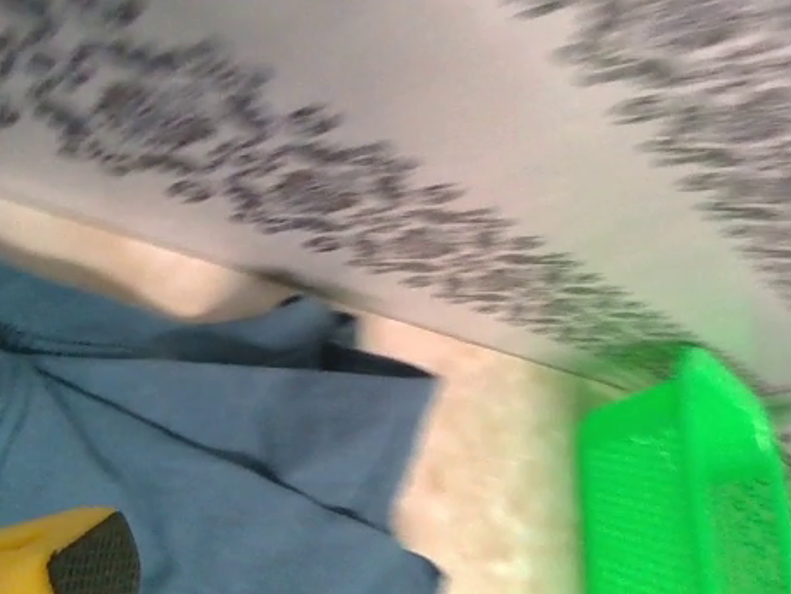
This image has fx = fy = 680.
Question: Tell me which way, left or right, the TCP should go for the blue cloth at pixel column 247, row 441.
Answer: left

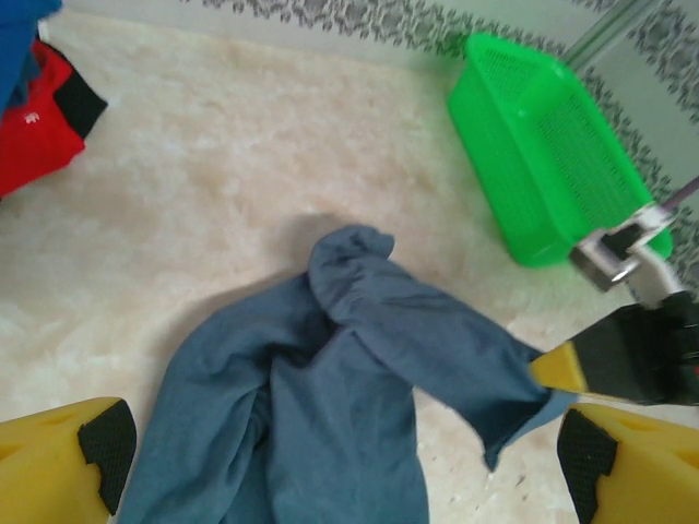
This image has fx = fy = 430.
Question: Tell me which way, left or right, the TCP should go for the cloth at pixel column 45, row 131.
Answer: left

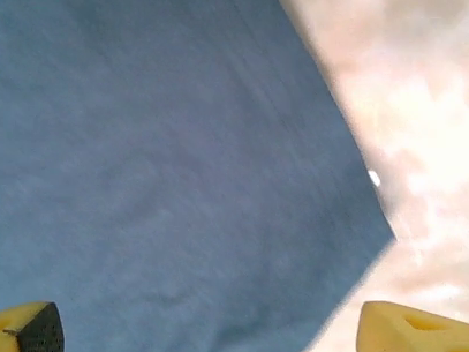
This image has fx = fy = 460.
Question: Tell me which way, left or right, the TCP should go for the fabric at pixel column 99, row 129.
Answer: left

